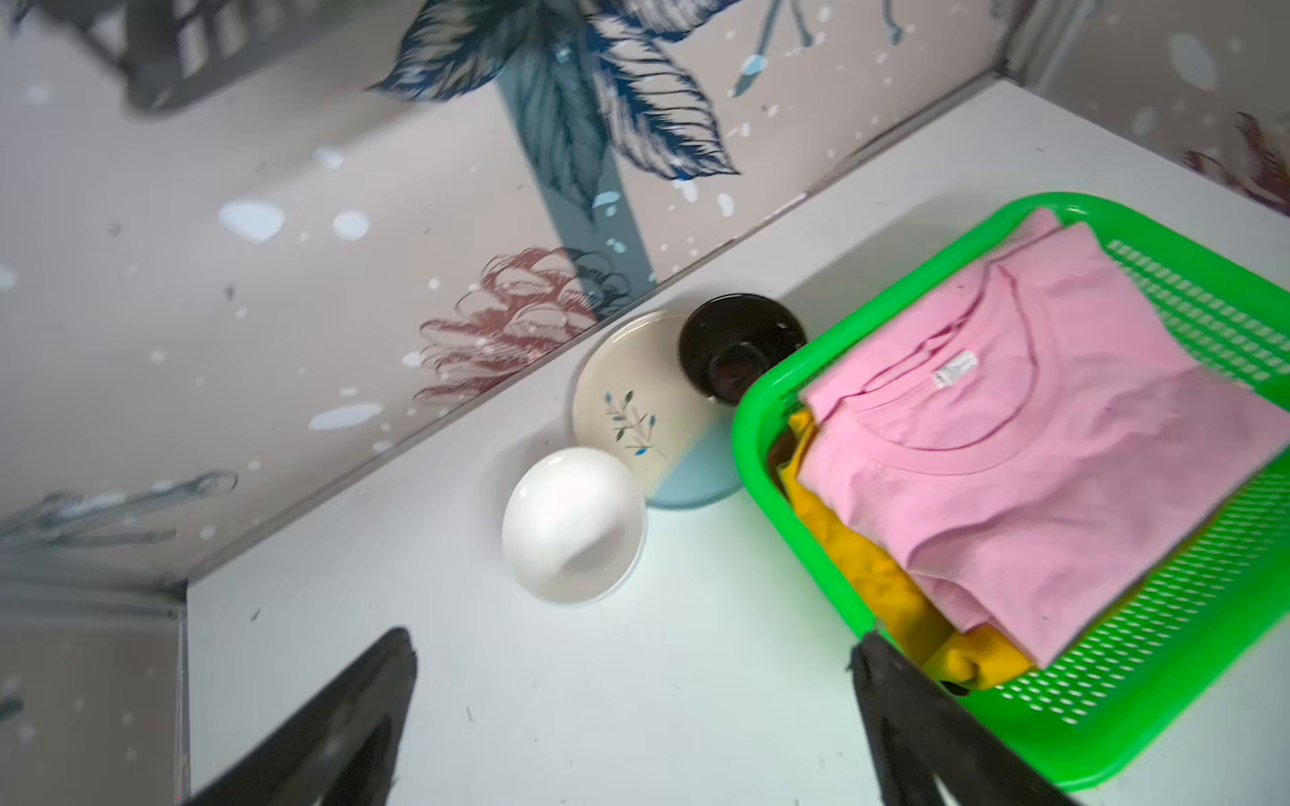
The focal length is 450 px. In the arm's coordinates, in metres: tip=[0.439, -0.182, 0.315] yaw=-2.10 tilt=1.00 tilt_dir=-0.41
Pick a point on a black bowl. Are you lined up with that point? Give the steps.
Black bowl: pixel (740, 344)
Going straight down, the gripper lands at: (705, 665)
Offset right in the image ≈ 0.053 m
Offset up in the image ≈ 0.254 m
Image right, in the arm's axes = (cos(yaw), sin(yaw)) = (cos(-2.10), sin(-2.10)) = (-0.505, -0.863)
Image up, in the arm's axes = (-sin(yaw), cos(yaw)) = (0.863, -0.505)
Move = offset right * image right + offset up * image up = 0.053 * (-0.505, -0.863) + 0.254 * (0.863, -0.505) = (0.192, -0.174) m
New position = tip + move = (0.439, -0.182) + (0.192, -0.174) = (0.631, -0.356) m
Length of the move = sqrt(0.192^2 + (-0.174)^2) = 0.259 m
Lined up (within 0.02 m)? 0.259 >= 0.02, so no
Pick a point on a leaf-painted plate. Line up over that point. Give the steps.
Leaf-painted plate: pixel (643, 411)
Going straight down, the gripper lands at: (705, 665)
Offset right in the image ≈ -0.045 m
Offset up in the image ≈ 0.206 m
Image right, in the arm's axes = (cos(yaw), sin(yaw)) = (cos(-2.10), sin(-2.10)) = (-0.505, -0.863)
Image up, in the arm's axes = (-sin(yaw), cos(yaw)) = (0.863, -0.505)
Move = offset right * image right + offset up * image up = -0.045 * (-0.505, -0.863) + 0.206 * (0.863, -0.505) = (0.201, -0.065) m
New position = tip + move = (0.439, -0.182) + (0.201, -0.065) = (0.640, -0.247) m
Length of the move = sqrt(0.201^2 + (-0.065)^2) = 0.211 m
Already lined up (within 0.02 m)? 0.211 >= 0.02, so no
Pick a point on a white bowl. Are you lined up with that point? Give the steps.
White bowl: pixel (571, 523)
Going straight down, the gripper lands at: (705, 665)
Offset right in the image ≈ -0.109 m
Offset up in the image ≈ 0.102 m
Image right, in the arm's axes = (cos(yaw), sin(yaw)) = (cos(-2.10), sin(-2.10)) = (-0.505, -0.863)
Image up, in the arm's axes = (-sin(yaw), cos(yaw)) = (0.863, -0.505)
Move = offset right * image right + offset up * image up = -0.109 * (-0.505, -0.863) + 0.102 * (0.863, -0.505) = (0.143, 0.043) m
New position = tip + move = (0.439, -0.182) + (0.143, 0.043) = (0.582, -0.139) m
Length of the move = sqrt(0.143^2 + 0.043^2) = 0.149 m
Lined up (within 0.02 m)? 0.149 >= 0.02, so no
